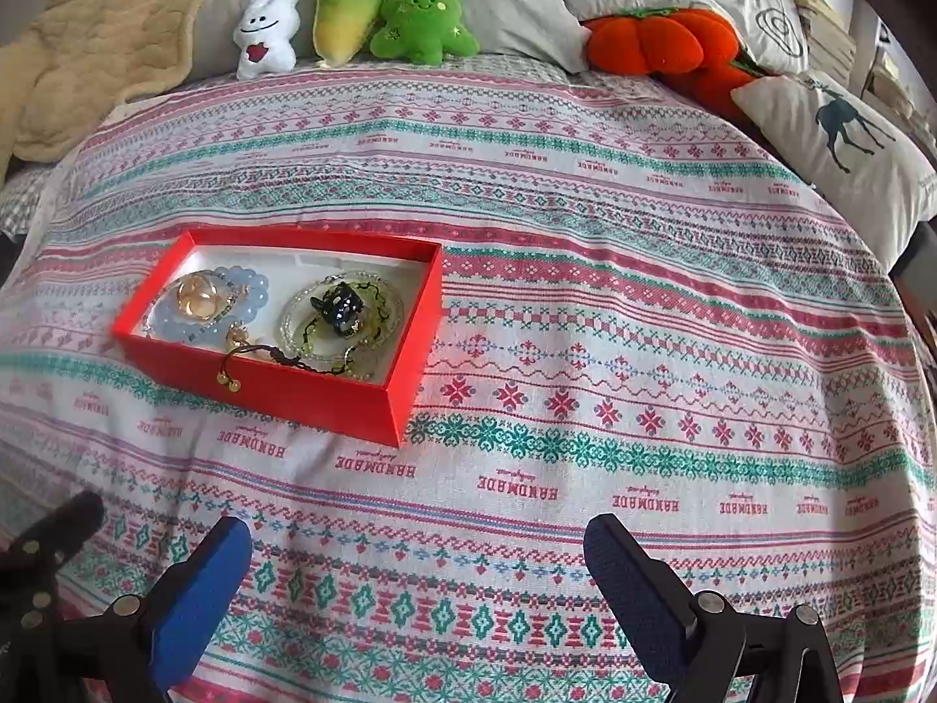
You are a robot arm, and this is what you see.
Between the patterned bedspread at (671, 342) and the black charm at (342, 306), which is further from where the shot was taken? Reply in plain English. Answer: Ranking the black charm at (342, 306) and the patterned bedspread at (671, 342) by depth, the farther comes out as the patterned bedspread.
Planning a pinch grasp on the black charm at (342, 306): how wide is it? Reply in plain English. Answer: The real-world width of the black charm at (342, 306) is close to 2.0 centimeters.
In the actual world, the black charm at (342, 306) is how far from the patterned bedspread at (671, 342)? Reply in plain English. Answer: Straight-line distance, the black charm at (342, 306) to the patterned bedspread at (671, 342): 20.8 centimeters.
